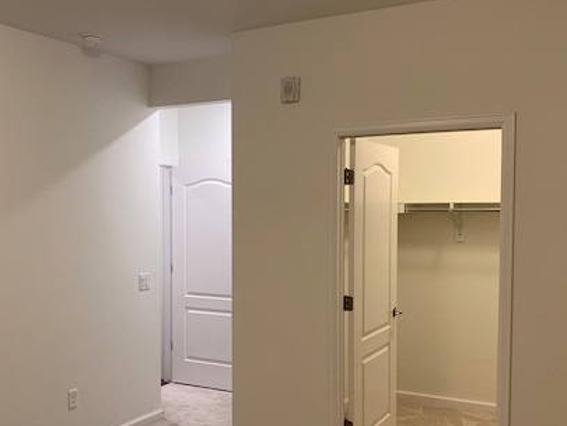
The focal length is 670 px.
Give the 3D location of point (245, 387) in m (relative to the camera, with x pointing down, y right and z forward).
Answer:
(1.02, -0.22, 3.84)

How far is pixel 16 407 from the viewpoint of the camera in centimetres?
365

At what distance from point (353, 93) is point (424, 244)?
6.87ft

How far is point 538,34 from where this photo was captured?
3.18 m

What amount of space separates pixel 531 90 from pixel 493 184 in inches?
77.2

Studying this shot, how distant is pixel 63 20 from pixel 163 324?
3.18 metres

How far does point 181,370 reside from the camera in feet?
19.3

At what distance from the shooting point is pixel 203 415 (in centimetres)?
493

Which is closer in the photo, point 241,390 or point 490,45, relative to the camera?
point 490,45

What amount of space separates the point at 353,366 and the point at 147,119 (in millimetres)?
2259

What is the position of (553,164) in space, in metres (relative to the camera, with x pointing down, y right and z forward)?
(-0.21, 1.21, 3.15)

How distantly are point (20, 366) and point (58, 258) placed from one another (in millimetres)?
675

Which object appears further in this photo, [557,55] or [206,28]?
[206,28]

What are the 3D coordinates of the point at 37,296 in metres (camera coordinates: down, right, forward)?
(0.49, -1.44, 3.79)

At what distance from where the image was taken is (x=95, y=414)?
4207 millimetres

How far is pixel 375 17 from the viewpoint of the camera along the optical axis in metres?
3.52

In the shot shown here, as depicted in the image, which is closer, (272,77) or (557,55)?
(557,55)

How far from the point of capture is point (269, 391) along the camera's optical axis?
3.79 metres

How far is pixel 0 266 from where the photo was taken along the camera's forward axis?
11.7 ft

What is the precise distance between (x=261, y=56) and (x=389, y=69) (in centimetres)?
74

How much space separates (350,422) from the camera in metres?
3.69
